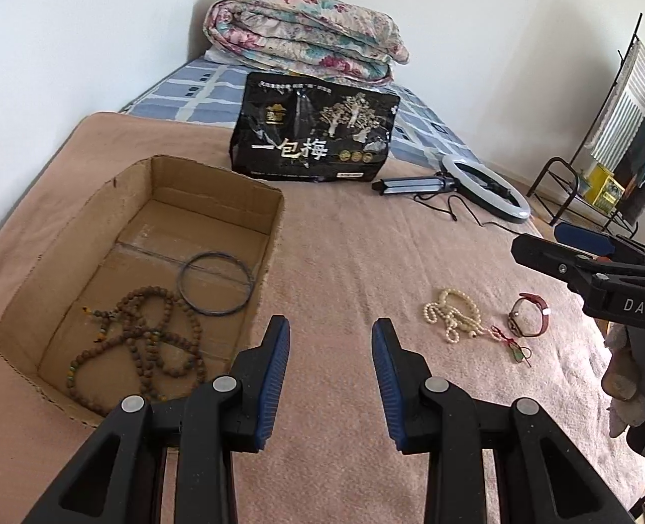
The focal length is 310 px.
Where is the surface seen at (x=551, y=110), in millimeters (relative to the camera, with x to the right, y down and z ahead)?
(1574, -1016, 1500)

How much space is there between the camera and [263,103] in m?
0.349

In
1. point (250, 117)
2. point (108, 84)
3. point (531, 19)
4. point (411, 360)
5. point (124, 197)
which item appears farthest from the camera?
point (531, 19)

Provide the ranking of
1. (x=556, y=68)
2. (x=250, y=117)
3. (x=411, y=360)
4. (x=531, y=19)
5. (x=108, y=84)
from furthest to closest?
(x=556, y=68), (x=531, y=19), (x=108, y=84), (x=250, y=117), (x=411, y=360)

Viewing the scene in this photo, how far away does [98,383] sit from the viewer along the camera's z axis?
173 millimetres

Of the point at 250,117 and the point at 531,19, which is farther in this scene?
the point at 531,19

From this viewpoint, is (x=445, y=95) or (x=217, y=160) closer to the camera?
(x=217, y=160)

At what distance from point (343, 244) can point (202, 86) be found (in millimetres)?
645

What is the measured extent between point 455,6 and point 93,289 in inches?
72.31

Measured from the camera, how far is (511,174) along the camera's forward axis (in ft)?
6.202

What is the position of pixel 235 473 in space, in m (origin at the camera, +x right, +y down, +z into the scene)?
(-0.061, 0.149, 0.175)

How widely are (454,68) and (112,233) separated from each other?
5.863ft

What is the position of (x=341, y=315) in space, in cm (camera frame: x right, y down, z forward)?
(1.9, 5.2, 29.9)

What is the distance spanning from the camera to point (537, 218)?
61.41 inches

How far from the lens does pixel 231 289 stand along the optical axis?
0.906ft

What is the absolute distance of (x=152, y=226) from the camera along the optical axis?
0.293 m

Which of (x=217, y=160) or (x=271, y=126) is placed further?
(x=217, y=160)

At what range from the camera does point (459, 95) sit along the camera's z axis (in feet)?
4.877

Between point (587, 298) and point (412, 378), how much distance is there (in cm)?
9.7

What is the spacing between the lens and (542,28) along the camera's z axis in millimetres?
1100

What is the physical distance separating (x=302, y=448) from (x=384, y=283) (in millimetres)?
203

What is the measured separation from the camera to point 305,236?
1.194 ft

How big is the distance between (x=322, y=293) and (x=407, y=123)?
78.2 cm
